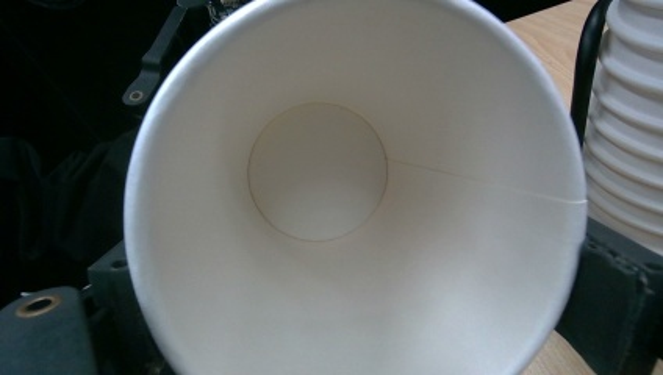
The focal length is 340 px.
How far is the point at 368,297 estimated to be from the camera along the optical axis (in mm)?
95

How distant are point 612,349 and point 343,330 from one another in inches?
2.16

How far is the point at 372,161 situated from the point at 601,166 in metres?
0.104

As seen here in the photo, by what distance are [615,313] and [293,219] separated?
9.6 centimetres

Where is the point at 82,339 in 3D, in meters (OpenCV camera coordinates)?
(-0.036, 0.022, 0.049)

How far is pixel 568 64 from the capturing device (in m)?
0.350

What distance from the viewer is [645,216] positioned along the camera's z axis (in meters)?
0.138

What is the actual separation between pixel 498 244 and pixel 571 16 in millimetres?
508

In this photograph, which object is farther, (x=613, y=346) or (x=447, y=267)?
(x=447, y=267)

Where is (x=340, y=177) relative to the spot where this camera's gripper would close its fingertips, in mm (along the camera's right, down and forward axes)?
(-5, -10, 17)

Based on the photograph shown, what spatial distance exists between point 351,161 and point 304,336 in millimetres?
66

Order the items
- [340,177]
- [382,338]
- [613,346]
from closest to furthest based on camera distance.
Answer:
1. [613,346]
2. [382,338]
3. [340,177]

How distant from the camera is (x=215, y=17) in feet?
0.493

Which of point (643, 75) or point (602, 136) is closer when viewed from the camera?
point (643, 75)

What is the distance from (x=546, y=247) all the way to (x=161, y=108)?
7.2 centimetres

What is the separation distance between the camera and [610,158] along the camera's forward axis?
14.0cm

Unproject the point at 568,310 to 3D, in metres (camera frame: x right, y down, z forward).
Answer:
(0.050, 0.026, 0.071)

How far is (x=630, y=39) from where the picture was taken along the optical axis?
11.4 centimetres

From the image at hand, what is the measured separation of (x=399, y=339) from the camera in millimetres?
83

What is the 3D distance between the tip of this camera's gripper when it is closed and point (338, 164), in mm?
22

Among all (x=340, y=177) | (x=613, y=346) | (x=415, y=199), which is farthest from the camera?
(x=340, y=177)

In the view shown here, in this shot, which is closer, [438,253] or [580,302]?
[580,302]

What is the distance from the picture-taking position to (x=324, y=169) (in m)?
0.128

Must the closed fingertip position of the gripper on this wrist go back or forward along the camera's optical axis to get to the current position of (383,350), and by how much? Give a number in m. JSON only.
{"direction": "back", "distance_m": 0.031}

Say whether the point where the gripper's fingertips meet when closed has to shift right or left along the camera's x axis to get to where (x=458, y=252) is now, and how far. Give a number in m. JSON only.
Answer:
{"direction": "right", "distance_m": 0.024}

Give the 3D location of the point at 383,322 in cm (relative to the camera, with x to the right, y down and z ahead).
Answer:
(1.4, 3.5, 8.7)

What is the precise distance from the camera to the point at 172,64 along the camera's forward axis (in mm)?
134
